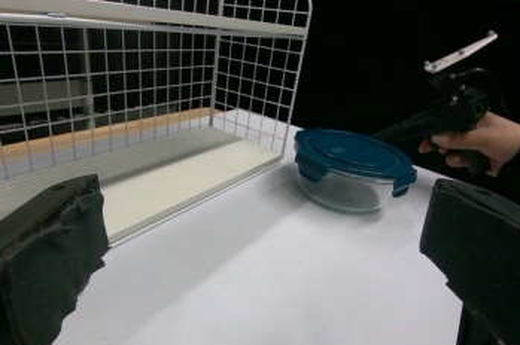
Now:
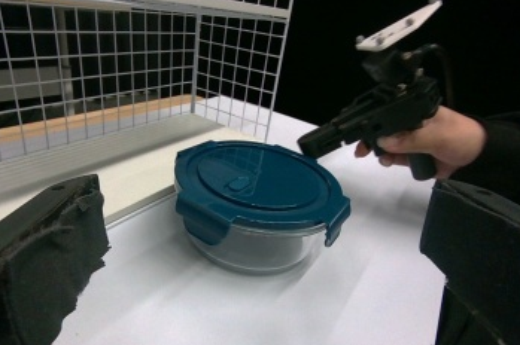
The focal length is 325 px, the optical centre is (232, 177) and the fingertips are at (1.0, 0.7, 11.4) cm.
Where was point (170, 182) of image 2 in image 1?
[191, 192]
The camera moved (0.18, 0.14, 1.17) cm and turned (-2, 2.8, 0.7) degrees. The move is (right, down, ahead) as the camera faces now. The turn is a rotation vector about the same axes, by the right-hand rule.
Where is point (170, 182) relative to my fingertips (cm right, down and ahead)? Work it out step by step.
Match in image 1: (191, 192)
Lens distortion: small
Corrected for the turn = (191, 192) rotated by (2, -2.8, -0.7) degrees = (175, 181)
Parallax in x = 175 − 170 = 5 px, too small to triangulate
Depth ≈ 36.1 cm
Right of the camera = (x − centre x) × depth / focal length = (170 − 232) × 36.1 / 325 = -6.9 cm
Down from the camera = (y − centre y) × depth / focal length = (182 − 177) × 36.1 / 325 = 0.6 cm
From the fingertips = (right, down, depth) − fingertips = (-6.9, 0.6, 36.1) − (1.0, 0.7, 11.4) = (-7.9, -0.1, 24.7) cm
Would closing now pinch that exact spot? no
